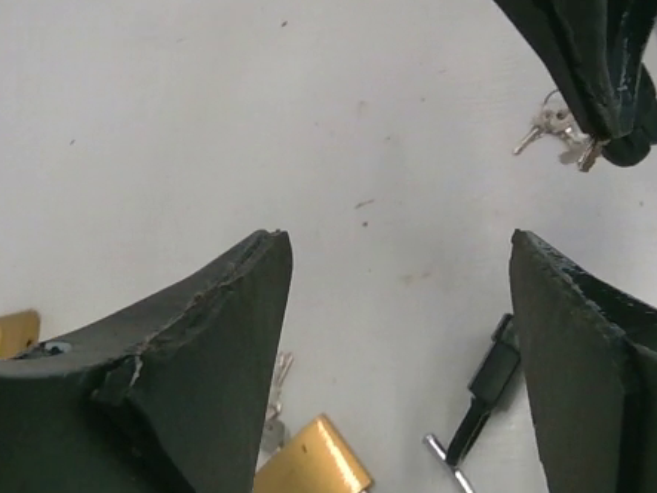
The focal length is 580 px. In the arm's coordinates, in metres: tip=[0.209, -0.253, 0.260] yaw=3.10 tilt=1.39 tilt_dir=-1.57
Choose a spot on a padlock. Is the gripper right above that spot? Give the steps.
Padlock: at (310, 474)
Spot straight below the gripper: (477, 377)
Error right in the picture ≈ -0.103 m
Error up in the picture ≈ -0.046 m
Picture right, in the arm's axes = (cos(yaw), sin(yaw)) = (cos(3.10), sin(3.10)) = (-0.999, 0.042)
Picture up, in the arm's axes = (-sin(yaw), cos(yaw)) = (-0.042, -0.999)
Move = error right * picture right + error up * picture up = -0.103 * (-0.999, 0.042) + (-0.046) * (-0.042, -0.999) = (0.105, 0.042) m
New position = tip + move = (0.209, -0.253) + (0.105, 0.042) = (0.314, -0.211) m
Length of the move = sqrt(0.105^2 + 0.042^2) = 0.113 m
Lined up (within 0.02 m)? 0.113 >= 0.02, so no
